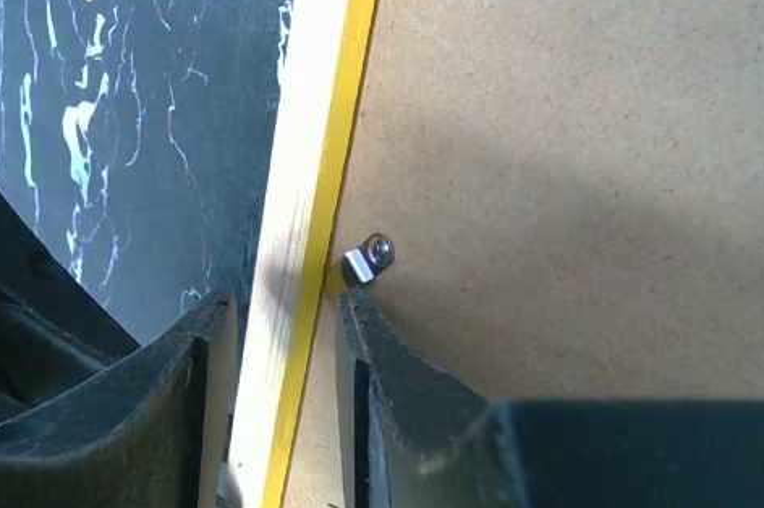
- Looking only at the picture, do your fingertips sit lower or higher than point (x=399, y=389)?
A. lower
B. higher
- B
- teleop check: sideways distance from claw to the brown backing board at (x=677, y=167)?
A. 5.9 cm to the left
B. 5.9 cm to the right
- B
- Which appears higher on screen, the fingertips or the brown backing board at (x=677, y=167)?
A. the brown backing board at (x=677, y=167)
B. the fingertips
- A
